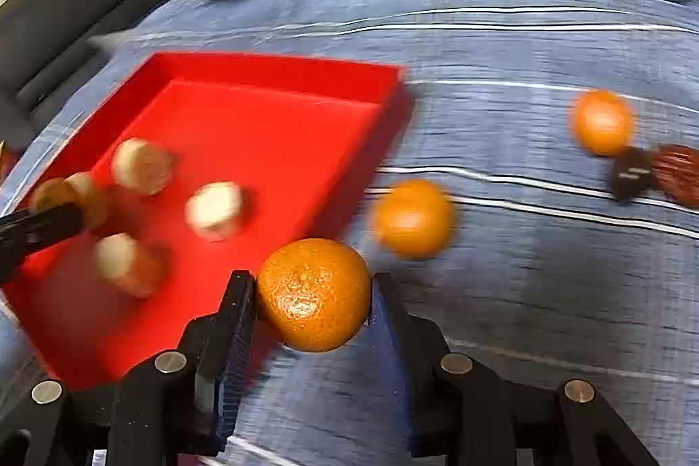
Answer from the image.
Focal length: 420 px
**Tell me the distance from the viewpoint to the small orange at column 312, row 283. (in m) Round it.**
0.11 m

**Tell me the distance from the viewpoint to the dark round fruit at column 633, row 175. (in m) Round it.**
0.15 m

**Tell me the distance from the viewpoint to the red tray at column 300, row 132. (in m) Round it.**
0.26 m

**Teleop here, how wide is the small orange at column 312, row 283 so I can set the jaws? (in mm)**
30 mm

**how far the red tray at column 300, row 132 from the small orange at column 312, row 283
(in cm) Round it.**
16 cm

